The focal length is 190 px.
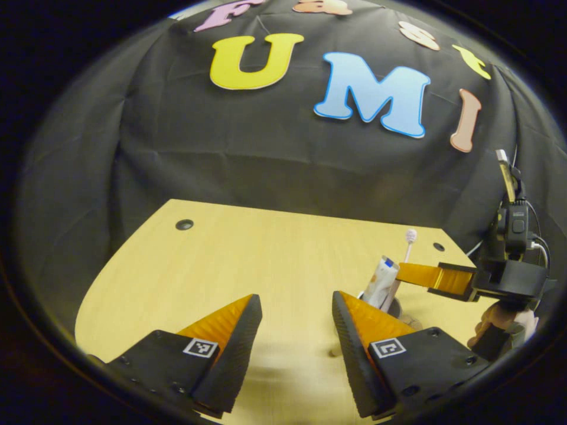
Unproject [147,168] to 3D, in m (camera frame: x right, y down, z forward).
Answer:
(-0.598, -0.216, 0.636)

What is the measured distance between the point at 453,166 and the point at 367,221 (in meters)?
0.48

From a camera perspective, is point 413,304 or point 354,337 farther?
point 413,304

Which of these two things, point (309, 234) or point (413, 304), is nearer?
point (413, 304)

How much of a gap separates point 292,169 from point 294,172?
13 millimetres

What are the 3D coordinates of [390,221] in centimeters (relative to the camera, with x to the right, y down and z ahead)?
(43.9, 4.0, 68.6)

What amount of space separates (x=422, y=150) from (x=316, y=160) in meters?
0.42

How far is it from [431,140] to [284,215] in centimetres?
64.5

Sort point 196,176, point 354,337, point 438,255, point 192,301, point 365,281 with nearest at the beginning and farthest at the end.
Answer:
point 354,337, point 192,301, point 365,281, point 438,255, point 196,176

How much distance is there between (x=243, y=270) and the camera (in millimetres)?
384

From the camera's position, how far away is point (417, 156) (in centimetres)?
53.7

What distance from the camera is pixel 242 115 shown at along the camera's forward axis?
1.789ft

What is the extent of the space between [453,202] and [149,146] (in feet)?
4.46

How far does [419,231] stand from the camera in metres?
0.62

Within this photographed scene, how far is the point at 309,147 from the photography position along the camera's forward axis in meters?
0.59

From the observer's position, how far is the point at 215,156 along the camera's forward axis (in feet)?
2.04

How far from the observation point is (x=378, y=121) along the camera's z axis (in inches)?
19.94

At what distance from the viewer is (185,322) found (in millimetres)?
244

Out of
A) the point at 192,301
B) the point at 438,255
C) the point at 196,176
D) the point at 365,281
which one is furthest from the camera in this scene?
the point at 196,176

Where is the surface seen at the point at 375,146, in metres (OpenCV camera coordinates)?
(0.313, -0.261, 0.553)

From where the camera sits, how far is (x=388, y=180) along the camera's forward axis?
604 mm

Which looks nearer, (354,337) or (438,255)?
(354,337)

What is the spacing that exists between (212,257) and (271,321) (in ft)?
0.71
